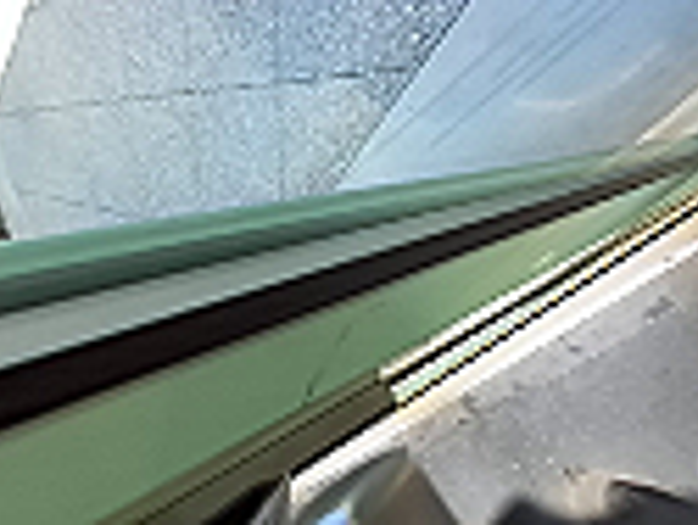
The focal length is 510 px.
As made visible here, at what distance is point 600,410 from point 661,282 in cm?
32.2

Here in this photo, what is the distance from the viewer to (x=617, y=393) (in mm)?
1034

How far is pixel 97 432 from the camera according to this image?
0.16m

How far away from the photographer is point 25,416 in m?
0.14

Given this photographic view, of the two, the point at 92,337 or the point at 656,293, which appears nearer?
the point at 92,337

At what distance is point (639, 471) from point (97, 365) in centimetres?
118.4

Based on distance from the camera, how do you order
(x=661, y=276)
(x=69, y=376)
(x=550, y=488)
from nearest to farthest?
(x=69, y=376) < (x=661, y=276) < (x=550, y=488)

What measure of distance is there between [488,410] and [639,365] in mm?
411

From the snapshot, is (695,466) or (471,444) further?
(471,444)

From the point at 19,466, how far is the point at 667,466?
1175 mm

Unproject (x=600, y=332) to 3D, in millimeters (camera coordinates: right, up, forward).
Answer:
(529, -147, 1034)

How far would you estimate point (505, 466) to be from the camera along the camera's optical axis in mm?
1284

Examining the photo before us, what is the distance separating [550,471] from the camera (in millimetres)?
1190

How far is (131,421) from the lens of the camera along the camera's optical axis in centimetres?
16.6

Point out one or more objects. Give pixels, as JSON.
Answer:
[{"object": "light sill", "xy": [471, 349]}]

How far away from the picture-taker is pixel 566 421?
113.2 centimetres

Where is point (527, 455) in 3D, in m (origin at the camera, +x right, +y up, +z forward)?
(0.443, -0.478, 1.225)

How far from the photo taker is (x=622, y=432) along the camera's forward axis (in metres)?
1.04
